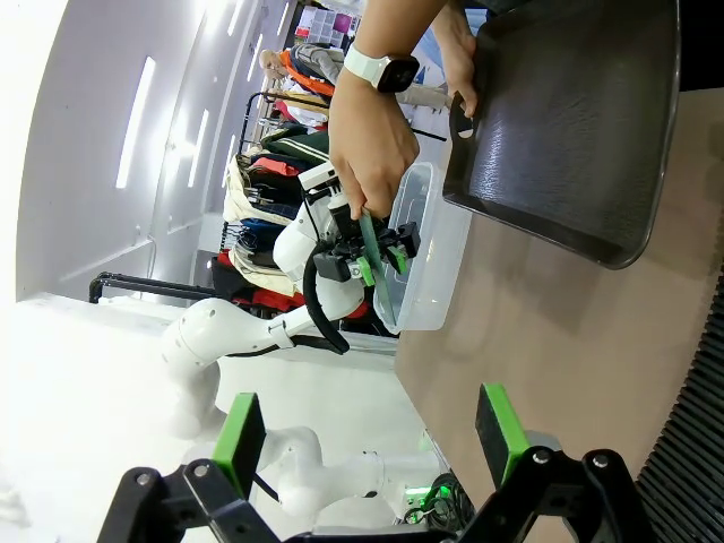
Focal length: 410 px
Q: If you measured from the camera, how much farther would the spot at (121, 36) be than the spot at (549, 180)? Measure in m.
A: 1.68
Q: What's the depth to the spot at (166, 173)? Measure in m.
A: 3.98
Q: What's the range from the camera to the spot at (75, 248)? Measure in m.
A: 2.28
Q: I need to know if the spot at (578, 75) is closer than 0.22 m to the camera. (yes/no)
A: no
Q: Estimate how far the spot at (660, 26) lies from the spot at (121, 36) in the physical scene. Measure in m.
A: 3.01
